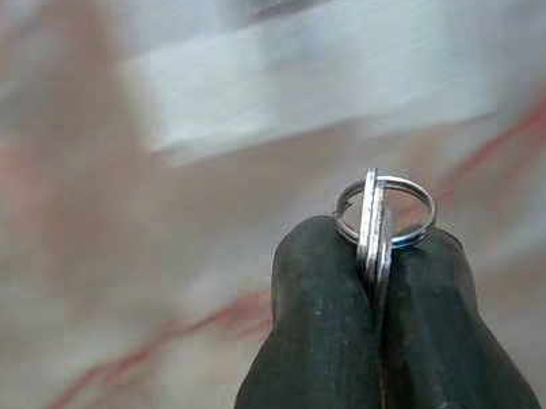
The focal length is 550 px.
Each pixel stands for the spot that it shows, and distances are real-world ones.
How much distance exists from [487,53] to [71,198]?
0.140 metres

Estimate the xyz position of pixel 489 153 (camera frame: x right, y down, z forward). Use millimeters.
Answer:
(71, -17, 174)

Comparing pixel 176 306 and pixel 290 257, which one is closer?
pixel 290 257

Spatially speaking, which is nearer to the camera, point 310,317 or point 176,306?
point 310,317

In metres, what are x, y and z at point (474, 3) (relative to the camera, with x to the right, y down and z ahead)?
(0.059, -0.059, 0.156)

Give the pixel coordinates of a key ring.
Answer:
(386, 210)

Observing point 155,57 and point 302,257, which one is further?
point 155,57

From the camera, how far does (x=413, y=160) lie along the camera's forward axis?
175 mm

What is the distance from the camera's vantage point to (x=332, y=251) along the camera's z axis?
0.082 m

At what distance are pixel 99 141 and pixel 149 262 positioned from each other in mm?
45

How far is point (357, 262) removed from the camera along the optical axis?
81 millimetres

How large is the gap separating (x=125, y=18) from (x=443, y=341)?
5.37 inches

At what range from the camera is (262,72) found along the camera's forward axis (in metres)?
0.166

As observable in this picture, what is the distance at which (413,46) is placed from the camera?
6.33 inches

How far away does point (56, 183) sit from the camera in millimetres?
182

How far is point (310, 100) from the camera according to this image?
0.168 metres

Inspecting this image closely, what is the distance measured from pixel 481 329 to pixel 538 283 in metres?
0.147

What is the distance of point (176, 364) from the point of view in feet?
0.693
